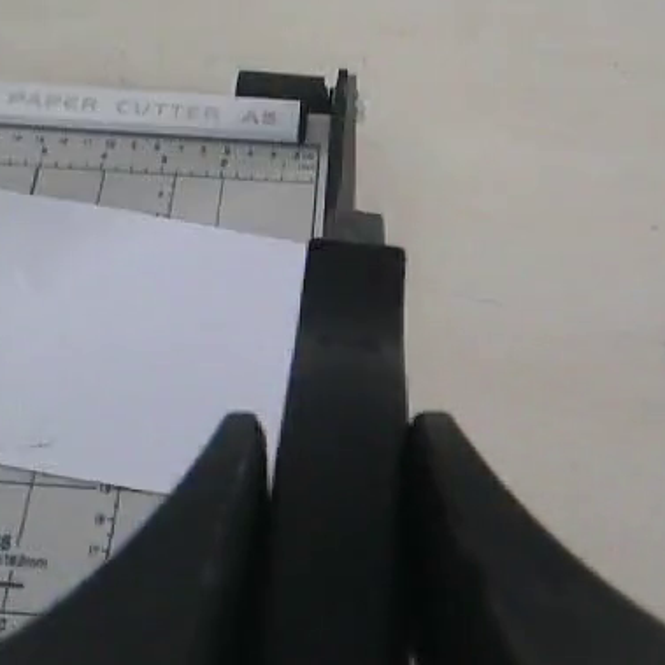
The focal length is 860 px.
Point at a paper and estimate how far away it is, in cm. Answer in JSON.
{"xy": [28, 332], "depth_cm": 32.8}
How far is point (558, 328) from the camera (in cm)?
37.6
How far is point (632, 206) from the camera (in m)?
0.409
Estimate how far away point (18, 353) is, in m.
0.323
